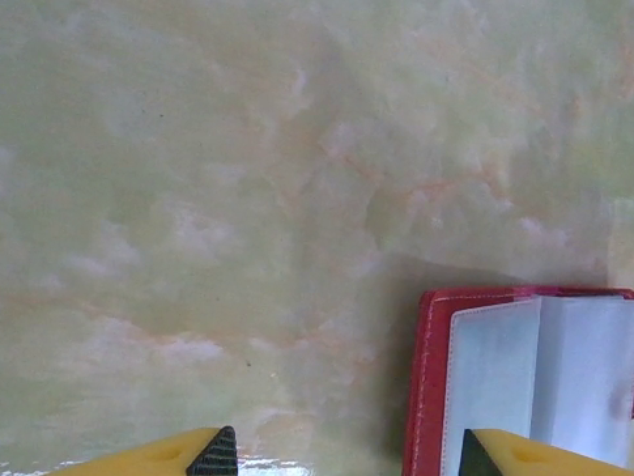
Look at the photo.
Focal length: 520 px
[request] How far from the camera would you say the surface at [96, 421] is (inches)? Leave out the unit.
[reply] 5.1
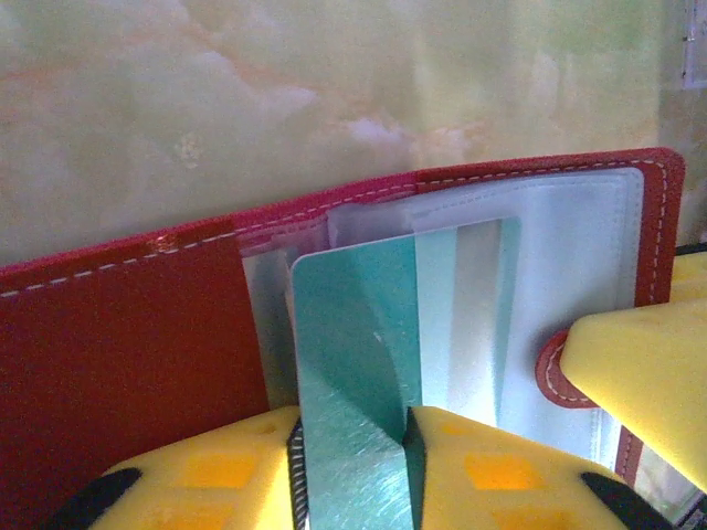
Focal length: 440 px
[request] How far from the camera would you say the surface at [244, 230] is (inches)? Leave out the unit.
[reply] 2.8
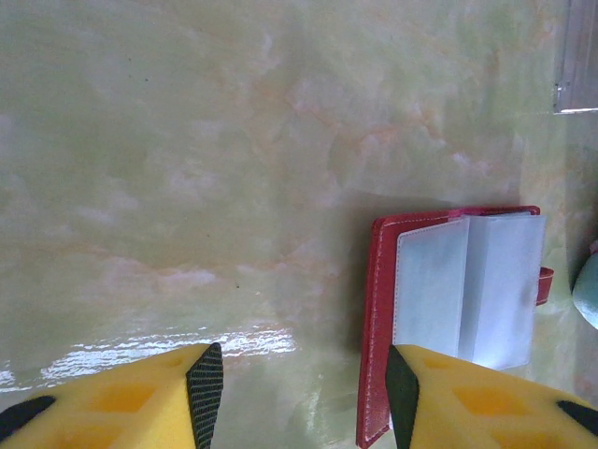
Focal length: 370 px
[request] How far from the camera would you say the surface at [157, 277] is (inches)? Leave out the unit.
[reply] 4.6
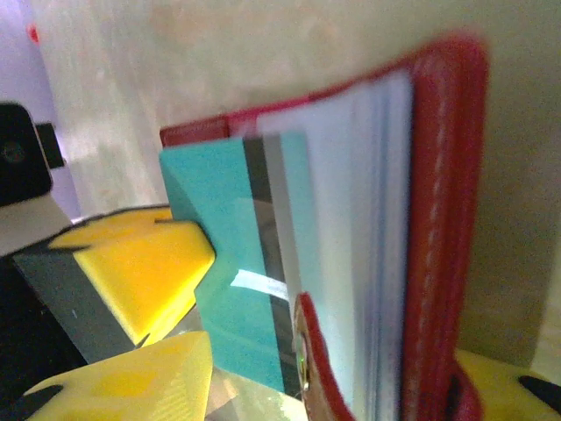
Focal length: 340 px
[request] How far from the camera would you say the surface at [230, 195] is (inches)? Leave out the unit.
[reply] 4.0
